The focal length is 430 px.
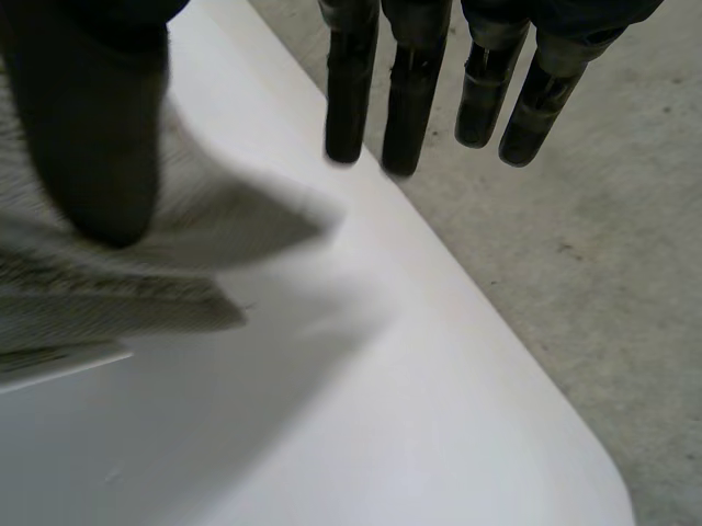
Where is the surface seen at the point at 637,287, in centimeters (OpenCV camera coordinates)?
(31.1, 3.0, 45.9)

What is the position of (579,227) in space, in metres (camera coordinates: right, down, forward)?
(0.257, -0.036, 0.475)

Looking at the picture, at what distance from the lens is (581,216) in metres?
0.473

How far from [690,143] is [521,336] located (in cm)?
26.3

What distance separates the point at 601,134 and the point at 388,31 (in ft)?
0.910

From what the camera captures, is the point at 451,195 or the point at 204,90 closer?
the point at 204,90

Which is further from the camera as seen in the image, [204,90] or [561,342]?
[561,342]

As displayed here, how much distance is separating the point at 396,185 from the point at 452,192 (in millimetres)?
71

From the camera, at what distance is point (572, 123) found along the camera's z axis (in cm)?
46.4

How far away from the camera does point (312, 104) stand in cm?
51.9

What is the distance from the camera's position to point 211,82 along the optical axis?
0.361m

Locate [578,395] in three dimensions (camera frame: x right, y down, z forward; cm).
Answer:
(26.9, 15.8, 49.9)

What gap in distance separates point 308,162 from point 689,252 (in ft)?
1.293

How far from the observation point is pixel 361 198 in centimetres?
44.3

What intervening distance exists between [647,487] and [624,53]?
0.472m

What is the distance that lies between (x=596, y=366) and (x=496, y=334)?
12.4 centimetres

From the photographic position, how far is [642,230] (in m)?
0.450

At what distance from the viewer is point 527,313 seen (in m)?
0.512

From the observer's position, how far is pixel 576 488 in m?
0.379

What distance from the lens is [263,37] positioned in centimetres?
55.4

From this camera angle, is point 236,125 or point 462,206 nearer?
point 236,125
